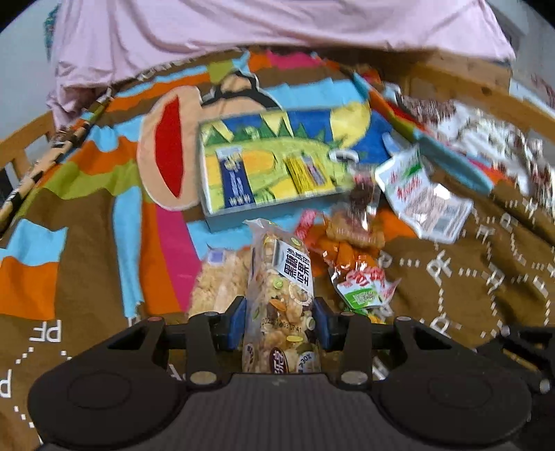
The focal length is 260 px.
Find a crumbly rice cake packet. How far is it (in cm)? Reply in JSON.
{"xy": [280, 324], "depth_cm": 12.6}
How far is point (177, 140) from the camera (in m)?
0.417
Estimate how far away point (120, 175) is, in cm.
33.9
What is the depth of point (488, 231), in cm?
24.1
